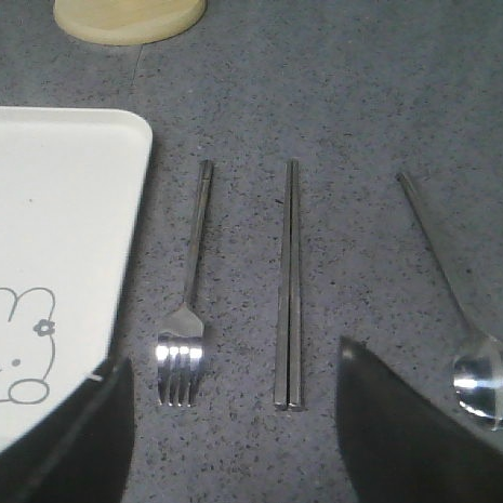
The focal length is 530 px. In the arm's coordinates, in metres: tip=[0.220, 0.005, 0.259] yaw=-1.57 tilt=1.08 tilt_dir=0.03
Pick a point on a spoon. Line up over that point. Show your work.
Spoon: pixel (487, 374)
Going straight down, the gripper lands: below the picture
Gap right in the picture ≈ 0.120 m
Gap up in the picture ≈ 0.080 m
Picture right, in the arm's axes = (cos(yaw), sin(yaw)) = (cos(-1.57), sin(-1.57)) = (0.001, -1.000)
Picture up, in the arm's axes = (-sin(yaw), cos(yaw)) = (1.000, 0.001)
Move = gap right * picture right + gap up * picture up = 0.120 * (0.001, -1.000) + 0.080 * (1.000, 0.001) = (0.080, -0.120) m
New position = tip + move = (0.220, 0.005) + (0.080, -0.120) = (0.300, -0.115) m
Distance to move = sqrt(0.080^2 + (-0.120)^2) = 0.144 m
Already lined up (within 0.02 m)? 0.144 >= 0.02, so no
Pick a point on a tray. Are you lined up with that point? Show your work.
Tray: pixel (4, 216)
Going straight down, the gripper lands: below the picture
Gap right in the picture ≈ -0.161 m
Gap up in the picture ≈ 0.198 m
Picture right, in the arm's axes = (cos(yaw), sin(yaw)) = (cos(-1.57), sin(-1.57)) = (0.001, -1.000)
Picture up, in the arm's axes = (-sin(yaw), cos(yaw)) = (1.000, 0.001)
Move = gap right * picture right + gap up * picture up = -0.161 * (0.001, -1.000) + 0.198 * (1.000, 0.001) = (0.198, 0.161) m
New position = tip + move = (0.220, 0.005) + (0.198, 0.161) = (0.418, 0.166) m
Distance to move = sqrt(0.198^2 + 0.161^2) = 0.255 m
Lined up (within 0.02 m)? 0.255 >= 0.02, so no
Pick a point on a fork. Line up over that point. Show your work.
Fork: pixel (189, 304)
Going straight down, the gripper lands: below the picture
Gap right in the picture ≈ -0.035 m
Gap up in the picture ≈ 0.122 m
Picture right, in the arm's axes = (cos(yaw), sin(yaw)) = (cos(-1.57), sin(-1.57)) = (0.001, -1.000)
Picture up, in the arm's axes = (-sin(yaw), cos(yaw)) = (1.000, 0.001)
Move = gap right * picture right + gap up * picture up = -0.035 * (0.001, -1.000) + 0.122 * (1.000, 0.001) = (0.122, 0.035) m
New position = tip + move = (0.220, 0.005) + (0.122, 0.035) = (0.342, 0.040) m
Distance to move = sqrt(0.122^2 + 0.035^2) = 0.127 m
Already lined up (within 0.02 m)? 0.127 >= 0.02, so no
